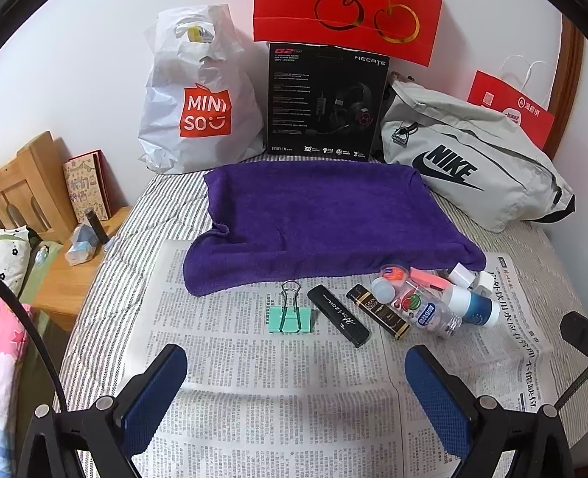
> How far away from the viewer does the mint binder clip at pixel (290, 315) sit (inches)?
around 9.8 in
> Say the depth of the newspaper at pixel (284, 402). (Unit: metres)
around 0.187 m
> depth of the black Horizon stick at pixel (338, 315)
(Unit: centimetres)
around 25.3 cm
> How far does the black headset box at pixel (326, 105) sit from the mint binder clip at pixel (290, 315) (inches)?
around 15.0 in
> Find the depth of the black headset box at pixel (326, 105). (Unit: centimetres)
around 43.6 cm
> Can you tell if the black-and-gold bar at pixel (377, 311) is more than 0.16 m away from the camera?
yes
